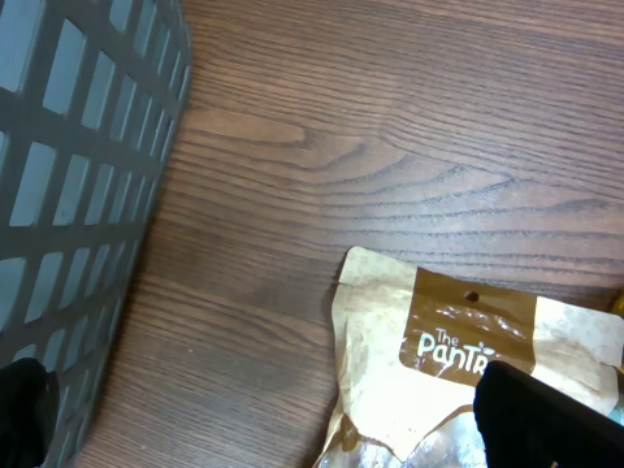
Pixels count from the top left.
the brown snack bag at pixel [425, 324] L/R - Right
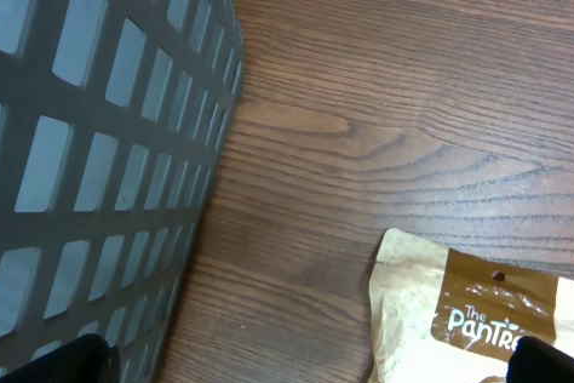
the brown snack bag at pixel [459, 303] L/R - Right
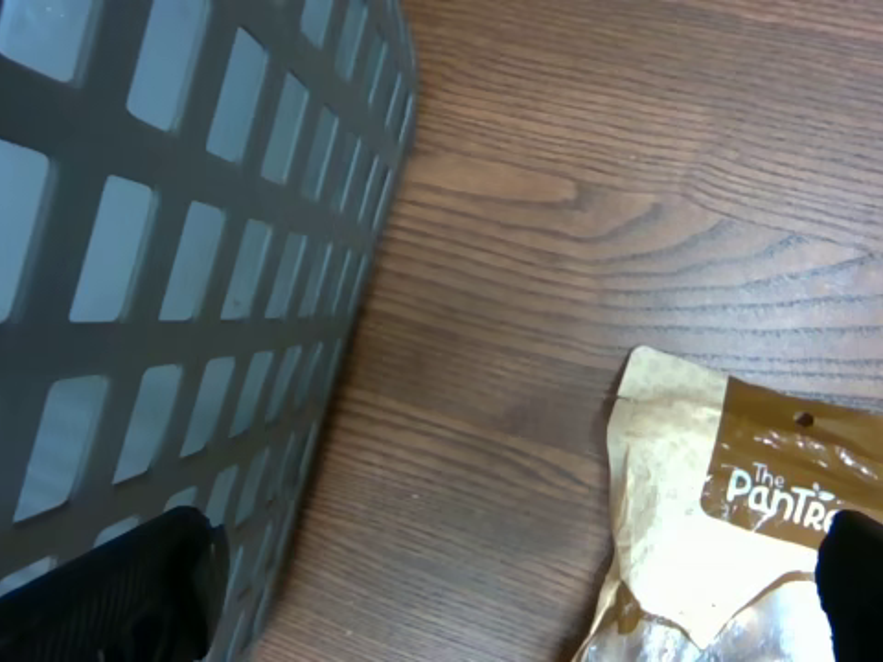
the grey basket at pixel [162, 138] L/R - Left
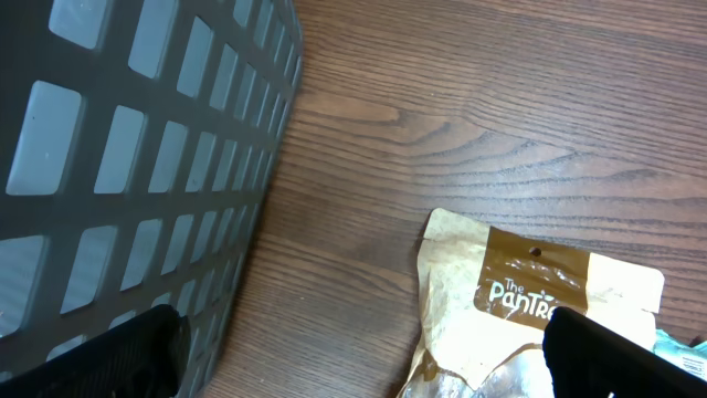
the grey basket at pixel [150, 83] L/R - Left
